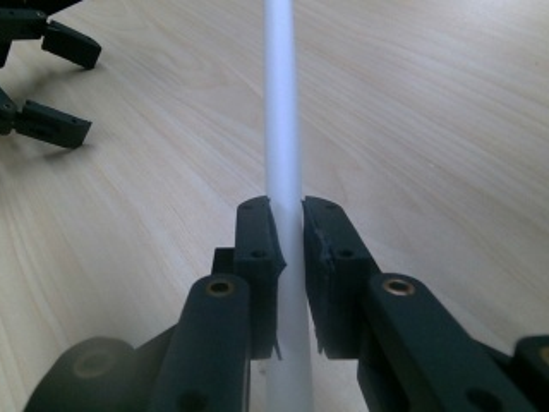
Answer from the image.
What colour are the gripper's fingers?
Black
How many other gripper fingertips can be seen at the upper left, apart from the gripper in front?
Two
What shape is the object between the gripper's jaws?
A long, straight rod
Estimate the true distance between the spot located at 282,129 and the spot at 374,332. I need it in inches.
2.7
